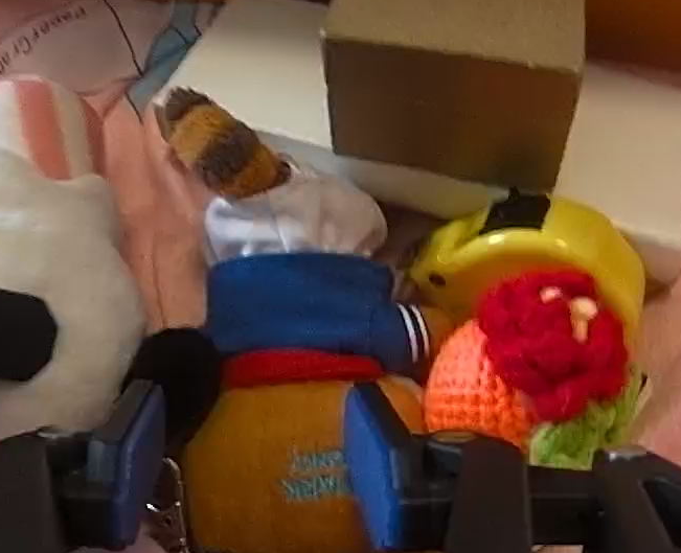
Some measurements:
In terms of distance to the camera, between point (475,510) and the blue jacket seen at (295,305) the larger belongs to the blue jacket seen at (295,305).
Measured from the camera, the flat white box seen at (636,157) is 197 millimeters away.
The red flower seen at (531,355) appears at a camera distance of 157 millimeters.
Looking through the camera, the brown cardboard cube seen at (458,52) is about 161 millimeters away.
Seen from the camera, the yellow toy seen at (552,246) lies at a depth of 176 millimeters.
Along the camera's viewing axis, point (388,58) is 167 millimeters out.
